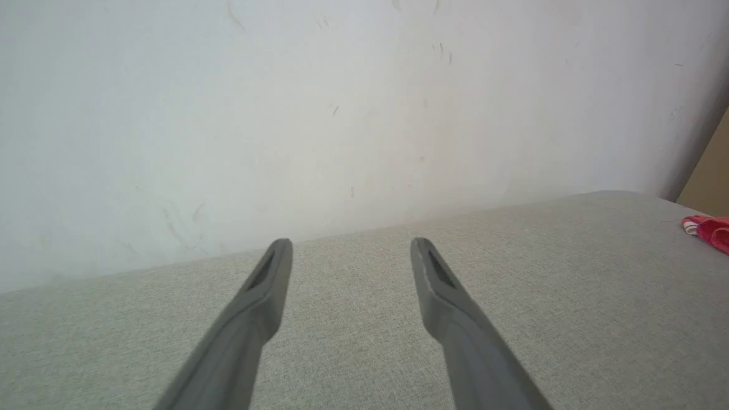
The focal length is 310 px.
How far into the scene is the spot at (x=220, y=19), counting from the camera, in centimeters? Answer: approx. 33.3 centimeters
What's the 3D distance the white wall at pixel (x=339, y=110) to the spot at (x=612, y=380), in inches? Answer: approx. 15.4 inches
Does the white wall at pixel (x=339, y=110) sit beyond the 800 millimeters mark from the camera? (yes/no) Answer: no
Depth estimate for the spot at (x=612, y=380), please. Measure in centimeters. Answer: approx. 18.7 centimeters
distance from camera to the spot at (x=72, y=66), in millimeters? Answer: approx. 303 millimeters
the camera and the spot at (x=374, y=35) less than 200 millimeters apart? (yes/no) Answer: no
